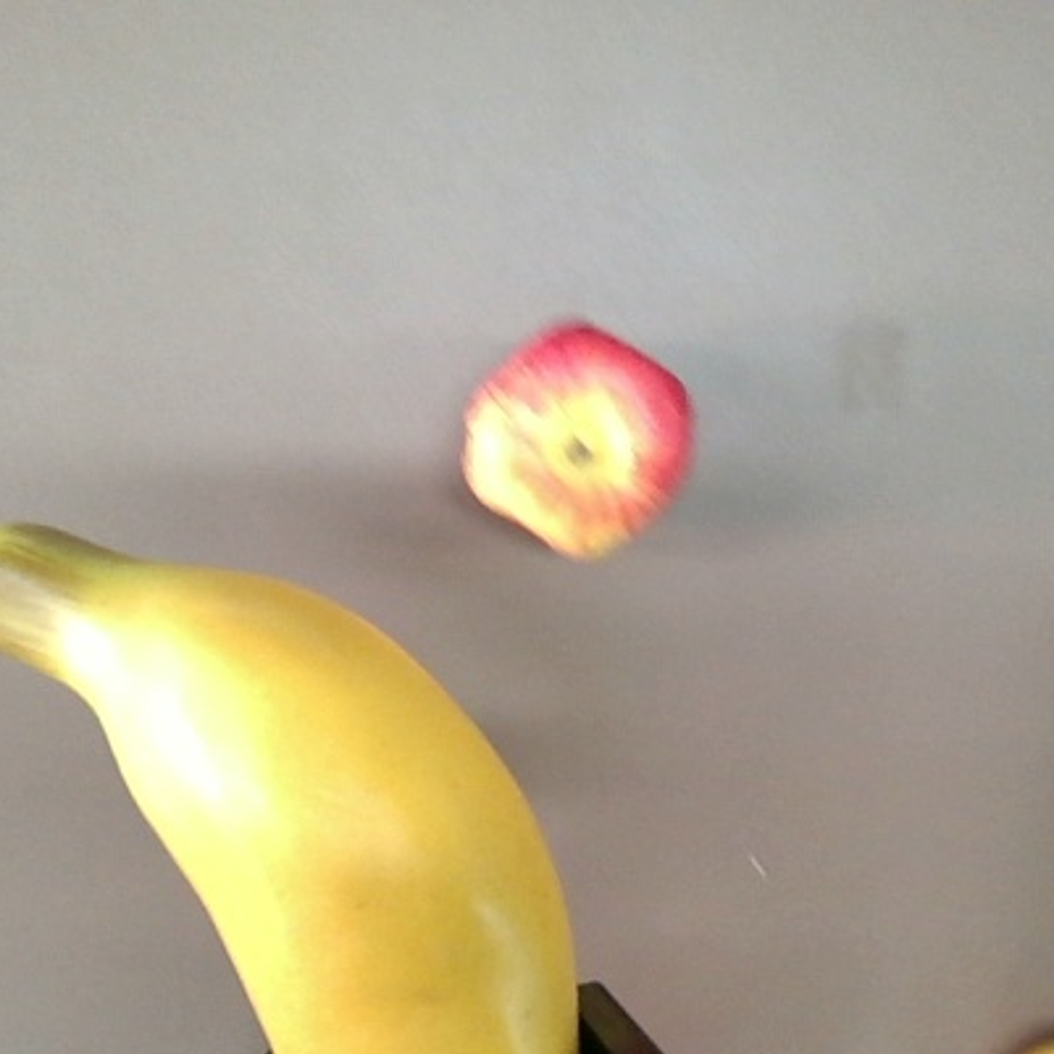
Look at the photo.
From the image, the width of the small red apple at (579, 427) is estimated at 64 millimeters.
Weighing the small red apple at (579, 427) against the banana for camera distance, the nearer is the banana.
